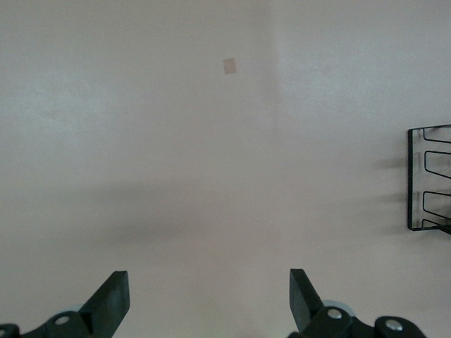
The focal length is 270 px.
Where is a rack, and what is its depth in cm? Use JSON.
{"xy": [430, 142], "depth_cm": 57.9}
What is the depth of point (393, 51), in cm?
55.2
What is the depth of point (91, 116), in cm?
57.3
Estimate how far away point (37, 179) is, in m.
0.594
